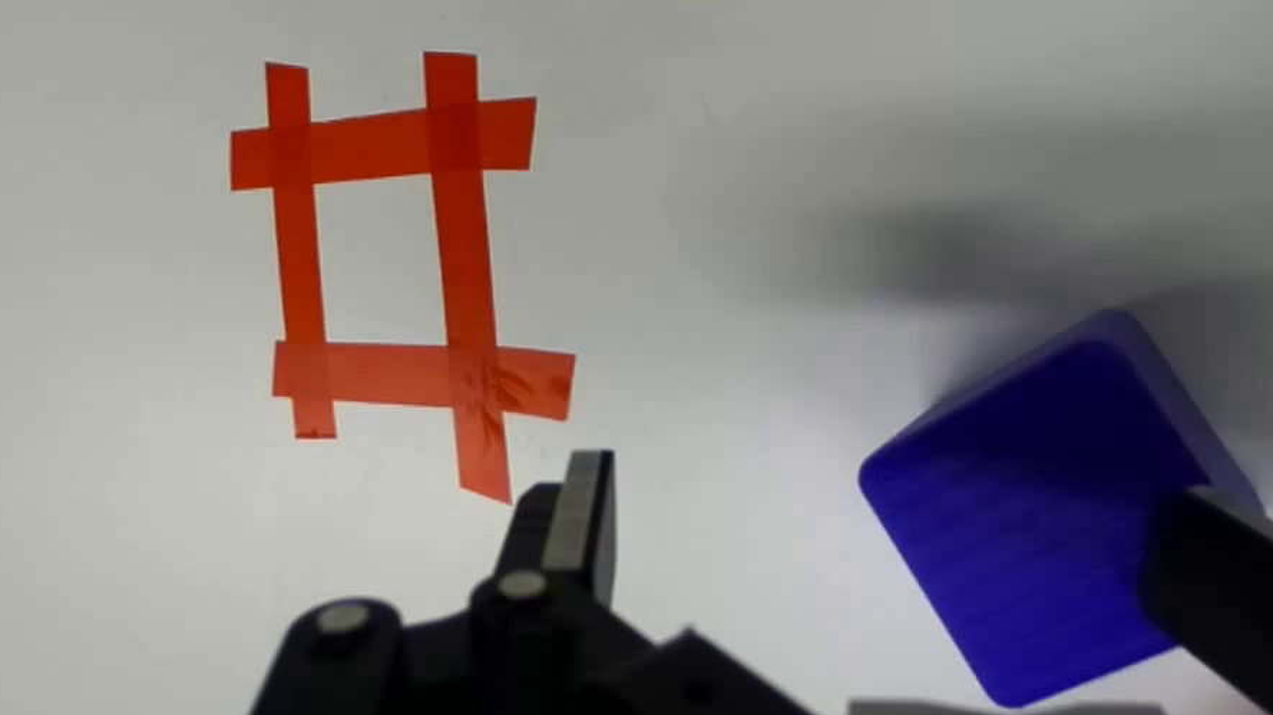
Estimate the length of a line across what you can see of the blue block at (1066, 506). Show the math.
True span ≈ 5.1 cm
Opposite edges: (988, 377), (1157, 654)
Apparent span = √((1157 − 988)² + (654 − 377)²) = 324 px
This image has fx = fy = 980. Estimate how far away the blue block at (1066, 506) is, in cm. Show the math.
Distance = focal length × true span ÷ apparent span = 980 × 5.1 ÷ 324 = 15.4 cm
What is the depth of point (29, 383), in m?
0.386
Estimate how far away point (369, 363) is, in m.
0.296
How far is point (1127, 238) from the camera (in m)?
0.193
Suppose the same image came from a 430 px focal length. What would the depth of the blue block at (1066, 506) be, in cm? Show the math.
Distance = focal length × true span ÷ apparent span = 430 × 5.1 ÷ 324 = 6.8 cm
